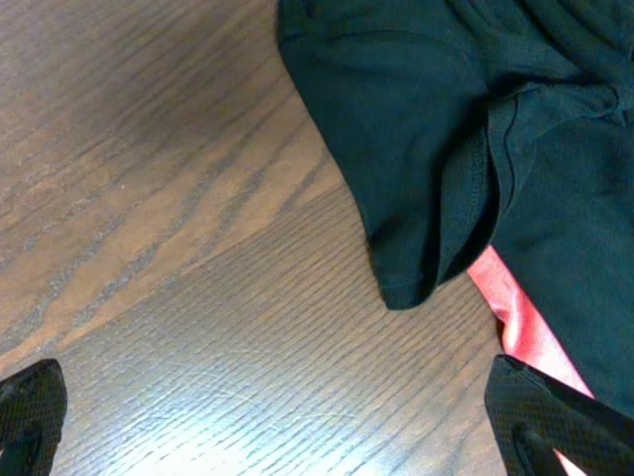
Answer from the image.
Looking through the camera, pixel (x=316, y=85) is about 25 centimeters away.
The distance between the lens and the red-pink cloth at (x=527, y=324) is 27 centimeters.
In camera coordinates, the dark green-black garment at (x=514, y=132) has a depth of 25 centimeters.
